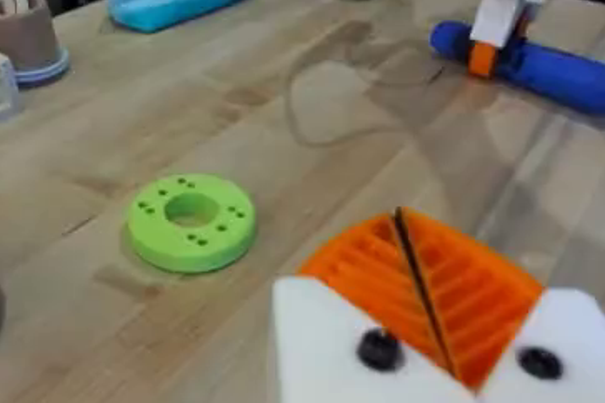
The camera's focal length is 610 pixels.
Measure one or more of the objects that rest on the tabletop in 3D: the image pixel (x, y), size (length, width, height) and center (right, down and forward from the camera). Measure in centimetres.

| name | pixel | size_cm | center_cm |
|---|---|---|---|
| green plastic disc | [190, 223] | [8.5, 7.9, 2.0] | [-7.6, 1.8, 41.3] |

